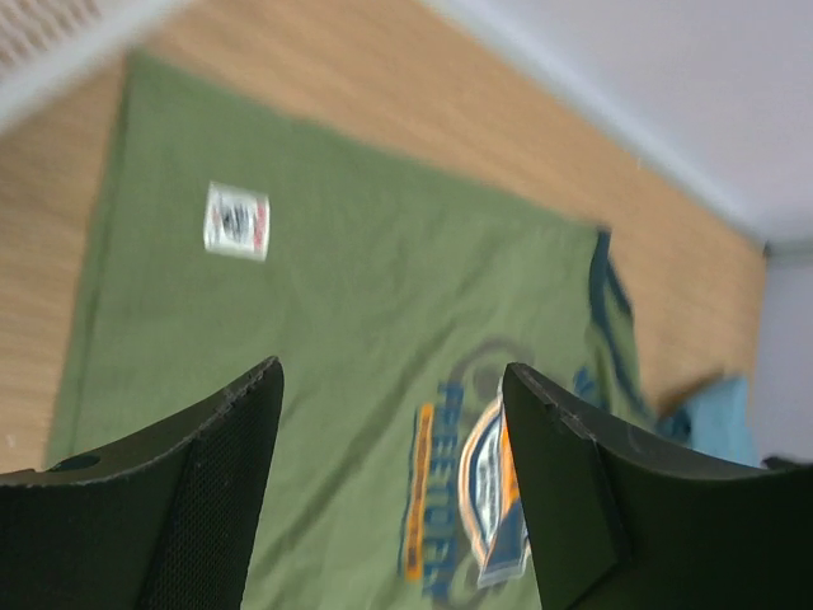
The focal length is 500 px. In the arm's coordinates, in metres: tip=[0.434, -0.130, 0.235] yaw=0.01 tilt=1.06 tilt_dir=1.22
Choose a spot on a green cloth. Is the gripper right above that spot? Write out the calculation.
Green cloth: at (410, 278)
Going straight down, the gripper lands at: (228, 357)
Offset right in the picture ≈ 0.140 m
Offset up in the picture ≈ 0.061 m
Picture right, in the arm's axes = (cos(yaw), sin(yaw)) = (cos(0.01), sin(0.01)) = (1.000, 0.010)
Picture up, in the arm's axes = (-sin(yaw), cos(yaw)) = (-0.010, 1.000)
Move = offset right × picture right + offset up × picture up = 0.140 × (1.000, 0.010) + 0.061 × (-0.010, 1.000) = (0.139, 0.062) m
Target = tip + move = (0.434, -0.130) + (0.139, 0.062) = (0.573, -0.068) m
Length of the move = √(0.139² + 0.062²) = 0.152 m
Lined up (within 0.02 m)? 0.152 ≥ 0.02, so no
